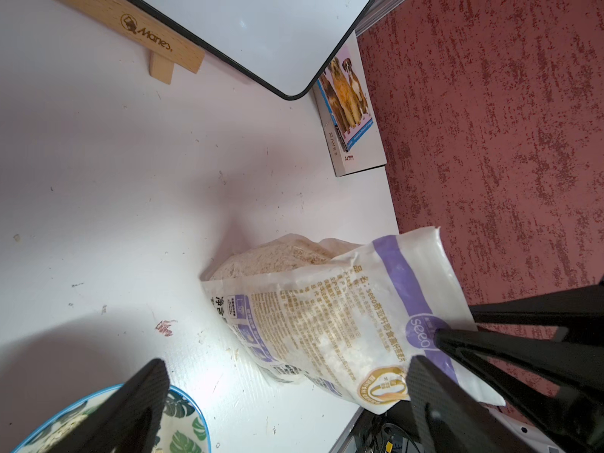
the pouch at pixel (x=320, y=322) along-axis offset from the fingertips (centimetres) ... 6
